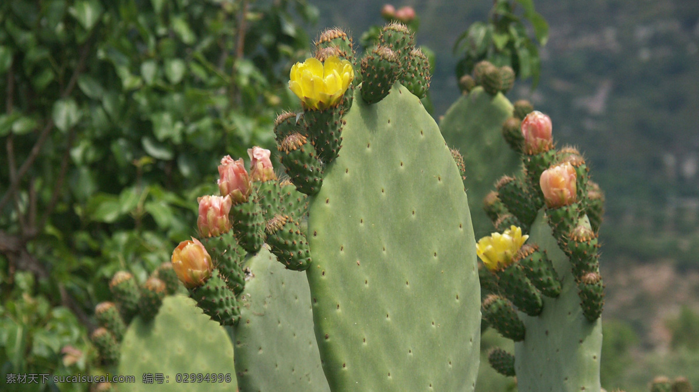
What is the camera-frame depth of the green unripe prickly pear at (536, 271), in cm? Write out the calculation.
Opposite edges: (523, 245), (556, 298)
True size parallel to the image plane ~ 7.0 cm
Apparent size = sqrt((556 - 523)**2 + (298 - 245)**2) = 62 px
Focal length ~ 3040 px
Depth = focal length * true size / apparent size = 3040 * 7.0 / 62 = 343.2 cm
